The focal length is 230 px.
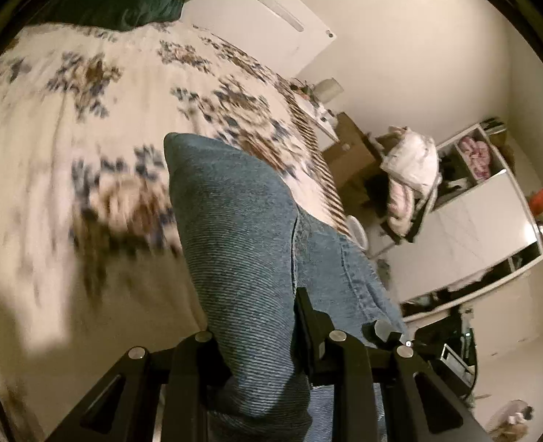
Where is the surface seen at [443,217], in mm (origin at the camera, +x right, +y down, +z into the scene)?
(1803, -67, 1840)

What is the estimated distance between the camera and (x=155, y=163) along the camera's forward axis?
0.988ft

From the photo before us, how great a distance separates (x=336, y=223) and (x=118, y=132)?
0.58 meters

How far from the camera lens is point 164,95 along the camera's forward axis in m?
0.38

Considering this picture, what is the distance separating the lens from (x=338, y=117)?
1.60m

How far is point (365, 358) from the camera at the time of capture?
0.202 ft

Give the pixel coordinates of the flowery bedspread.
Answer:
(66,140)

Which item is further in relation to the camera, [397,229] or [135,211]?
[397,229]

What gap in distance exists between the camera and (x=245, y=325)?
0.08 meters

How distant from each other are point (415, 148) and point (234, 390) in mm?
1729

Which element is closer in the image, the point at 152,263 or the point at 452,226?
the point at 152,263

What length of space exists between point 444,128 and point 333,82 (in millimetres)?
1574

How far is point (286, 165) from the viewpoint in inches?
22.99

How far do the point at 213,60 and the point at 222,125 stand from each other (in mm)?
388

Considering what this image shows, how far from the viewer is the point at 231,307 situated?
0.08 metres

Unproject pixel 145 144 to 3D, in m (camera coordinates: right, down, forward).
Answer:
(-0.199, -0.125, 0.302)

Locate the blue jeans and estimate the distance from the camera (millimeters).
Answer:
(237, 242), 94 millimeters

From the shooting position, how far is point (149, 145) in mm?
307

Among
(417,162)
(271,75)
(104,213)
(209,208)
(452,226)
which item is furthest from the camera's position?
(452,226)
